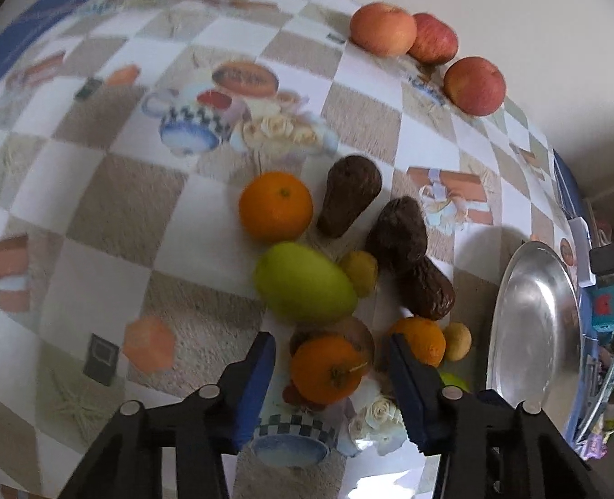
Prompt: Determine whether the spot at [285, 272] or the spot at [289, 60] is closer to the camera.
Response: The spot at [285, 272].

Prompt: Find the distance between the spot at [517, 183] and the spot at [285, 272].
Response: ~30 cm.

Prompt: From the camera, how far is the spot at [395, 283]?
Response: ~17 cm.

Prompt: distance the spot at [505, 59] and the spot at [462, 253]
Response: ~38 cm.

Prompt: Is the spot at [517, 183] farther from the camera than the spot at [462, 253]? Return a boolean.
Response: True

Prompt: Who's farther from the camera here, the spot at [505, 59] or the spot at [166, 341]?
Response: The spot at [505, 59].

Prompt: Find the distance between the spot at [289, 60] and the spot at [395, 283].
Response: ~20 cm.

